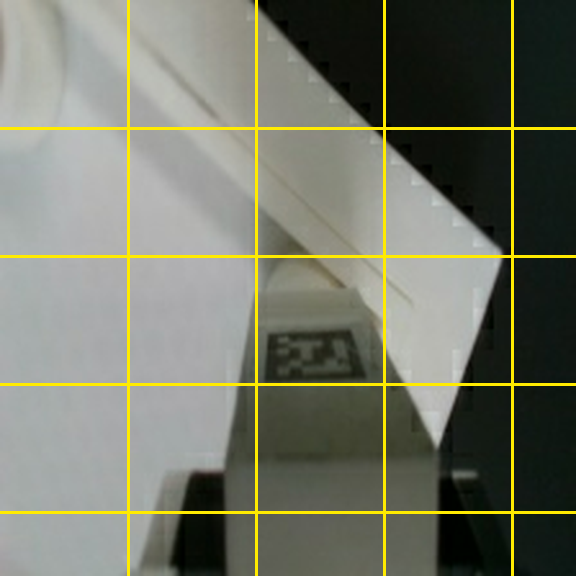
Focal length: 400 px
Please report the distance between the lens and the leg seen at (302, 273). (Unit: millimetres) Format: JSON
{"result_mm": 137}

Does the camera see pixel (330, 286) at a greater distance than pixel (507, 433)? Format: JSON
{"result": false}

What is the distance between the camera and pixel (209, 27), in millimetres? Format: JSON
{"result_mm": 116}

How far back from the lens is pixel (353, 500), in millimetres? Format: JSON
{"result_mm": 60}

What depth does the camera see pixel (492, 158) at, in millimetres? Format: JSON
{"result_mm": 149}

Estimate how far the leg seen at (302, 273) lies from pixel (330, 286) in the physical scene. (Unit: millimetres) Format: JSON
{"result_mm": 12}

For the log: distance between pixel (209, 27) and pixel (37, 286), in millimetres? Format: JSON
{"result_mm": 89}

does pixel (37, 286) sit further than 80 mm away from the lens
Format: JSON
{"result": true}

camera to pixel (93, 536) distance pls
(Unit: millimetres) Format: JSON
{"result_mm": 163}

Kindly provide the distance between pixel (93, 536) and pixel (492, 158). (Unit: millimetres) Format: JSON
{"result_mm": 174}

